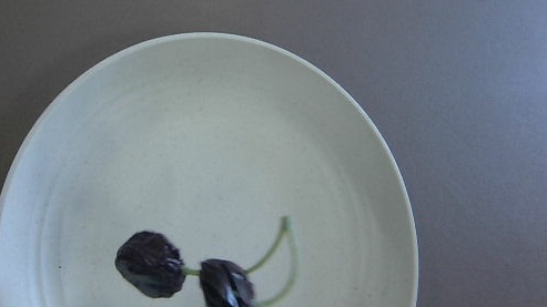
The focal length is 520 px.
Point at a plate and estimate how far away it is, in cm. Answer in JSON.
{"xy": [85, 109], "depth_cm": 23.4}
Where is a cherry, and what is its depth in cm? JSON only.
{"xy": [182, 270], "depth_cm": 21.3}
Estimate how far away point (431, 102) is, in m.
0.326
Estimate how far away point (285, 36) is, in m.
0.305
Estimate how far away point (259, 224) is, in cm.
26.2
